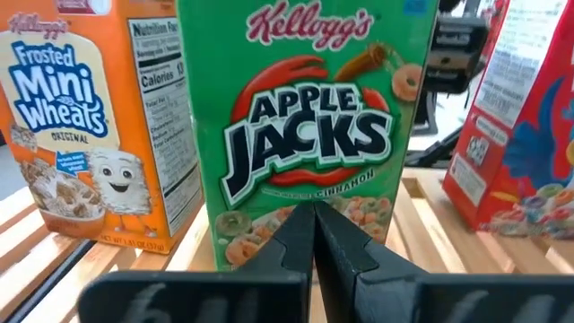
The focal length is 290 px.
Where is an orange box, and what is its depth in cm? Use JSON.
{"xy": [96, 120], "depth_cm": 11.5}
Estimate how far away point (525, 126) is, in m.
0.13
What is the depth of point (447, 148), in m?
0.52
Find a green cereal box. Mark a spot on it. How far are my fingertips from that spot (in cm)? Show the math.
Where the fingertips would meet: at (315, 214), depth ≈ 11.0 cm
Green cereal box: at (303, 66), depth ≈ 8.4 cm
Ahead = object depth - fingertip depth = 8.4 - 11.0 = -2.6 cm
Right of the fingertips ≈ -0.6 cm
Down from the fingertips ≈ -4.7 cm
Straight-line distance = sqrt(ahead^2 + right^2 + down^2) = sqrt((-2.6)^2 + (-0.6)^2 + (-4.7)^2) = 5.4 cm
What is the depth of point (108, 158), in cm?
12.2
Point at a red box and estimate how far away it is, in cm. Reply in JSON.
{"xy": [508, 179], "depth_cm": 14.1}
